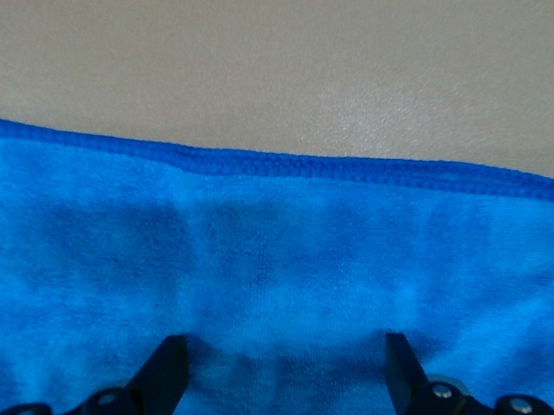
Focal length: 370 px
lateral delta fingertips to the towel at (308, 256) 1.0cm right
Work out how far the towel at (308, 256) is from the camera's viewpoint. 14.2cm
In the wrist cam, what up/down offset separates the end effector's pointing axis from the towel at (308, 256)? 4.4cm up
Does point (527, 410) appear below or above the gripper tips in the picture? below
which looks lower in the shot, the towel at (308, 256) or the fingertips the fingertips
